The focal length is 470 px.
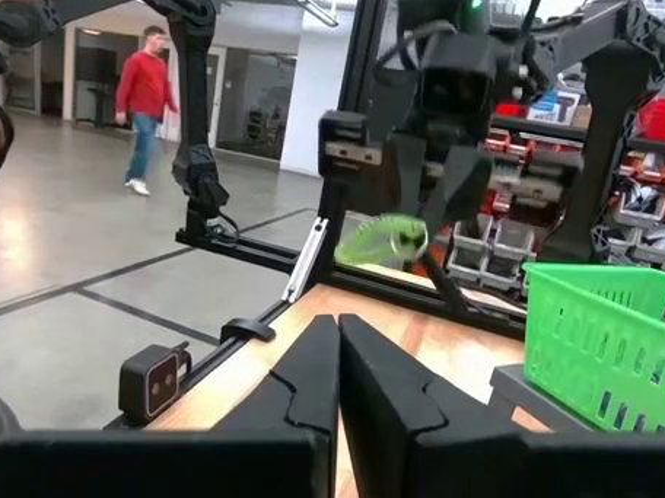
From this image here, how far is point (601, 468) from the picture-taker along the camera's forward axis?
35mm

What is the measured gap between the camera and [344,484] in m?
0.365

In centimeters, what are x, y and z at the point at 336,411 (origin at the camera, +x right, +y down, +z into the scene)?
(0.0, 2.4, 6.9)

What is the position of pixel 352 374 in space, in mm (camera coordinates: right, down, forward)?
(3, 22, 82)

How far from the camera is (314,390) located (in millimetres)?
67

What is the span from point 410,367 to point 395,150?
10.92 inches

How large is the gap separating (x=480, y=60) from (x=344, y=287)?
1.693 ft

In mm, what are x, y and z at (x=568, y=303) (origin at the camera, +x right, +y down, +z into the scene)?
(107, 25, 225)

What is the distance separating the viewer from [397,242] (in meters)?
0.292

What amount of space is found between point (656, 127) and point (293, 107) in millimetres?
3690

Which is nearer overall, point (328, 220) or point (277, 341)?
point (277, 341)

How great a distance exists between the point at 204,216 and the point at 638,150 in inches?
72.58

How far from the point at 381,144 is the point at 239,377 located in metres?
0.278

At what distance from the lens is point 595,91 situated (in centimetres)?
61.1

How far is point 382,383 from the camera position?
0.071m

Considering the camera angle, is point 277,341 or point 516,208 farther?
point 277,341

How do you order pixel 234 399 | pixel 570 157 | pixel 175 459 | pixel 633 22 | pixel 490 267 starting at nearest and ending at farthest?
pixel 175 459 → pixel 570 157 → pixel 234 399 → pixel 633 22 → pixel 490 267

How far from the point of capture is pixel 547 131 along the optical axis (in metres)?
2.142

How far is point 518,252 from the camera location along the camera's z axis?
2.151 metres

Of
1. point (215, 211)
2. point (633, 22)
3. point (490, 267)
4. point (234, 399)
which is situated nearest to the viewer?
point (234, 399)

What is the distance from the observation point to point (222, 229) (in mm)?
899

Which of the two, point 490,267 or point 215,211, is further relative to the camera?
point 490,267
